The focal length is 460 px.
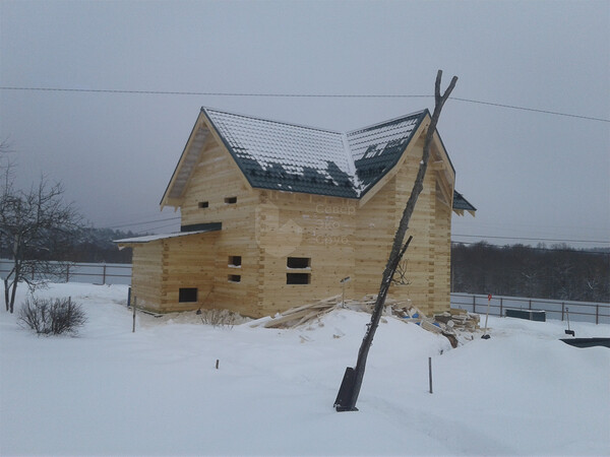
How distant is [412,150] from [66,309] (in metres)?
14.5

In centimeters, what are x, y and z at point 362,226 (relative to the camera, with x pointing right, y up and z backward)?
(236, 6, -1878)

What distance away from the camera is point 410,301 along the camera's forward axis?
16.8 metres

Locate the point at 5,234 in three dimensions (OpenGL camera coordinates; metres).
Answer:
(-10.69, -0.20, -16.28)

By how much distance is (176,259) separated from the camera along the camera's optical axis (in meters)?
17.8

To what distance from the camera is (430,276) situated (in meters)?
19.7

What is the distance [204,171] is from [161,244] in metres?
4.17

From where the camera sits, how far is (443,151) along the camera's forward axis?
65.6ft

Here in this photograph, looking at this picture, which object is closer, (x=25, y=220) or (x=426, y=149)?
(x=426, y=149)

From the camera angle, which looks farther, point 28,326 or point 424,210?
point 424,210

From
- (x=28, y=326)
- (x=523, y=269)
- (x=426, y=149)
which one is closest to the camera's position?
(x=426, y=149)

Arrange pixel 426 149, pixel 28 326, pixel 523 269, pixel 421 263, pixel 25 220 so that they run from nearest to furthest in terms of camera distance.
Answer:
pixel 426 149
pixel 28 326
pixel 25 220
pixel 421 263
pixel 523 269

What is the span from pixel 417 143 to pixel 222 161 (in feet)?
27.9

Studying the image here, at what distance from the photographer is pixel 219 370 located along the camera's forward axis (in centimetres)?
919

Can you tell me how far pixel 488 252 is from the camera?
2862 inches

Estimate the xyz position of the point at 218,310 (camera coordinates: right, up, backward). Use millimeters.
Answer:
(-3421, -3221, -17953)

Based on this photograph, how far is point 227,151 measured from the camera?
17766 mm

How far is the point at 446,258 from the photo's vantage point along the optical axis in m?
22.6

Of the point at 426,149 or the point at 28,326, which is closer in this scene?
the point at 426,149

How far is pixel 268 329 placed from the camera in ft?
46.1

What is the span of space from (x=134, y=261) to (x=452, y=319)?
46.5ft

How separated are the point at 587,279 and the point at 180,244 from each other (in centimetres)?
5932

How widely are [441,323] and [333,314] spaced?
6.51 meters
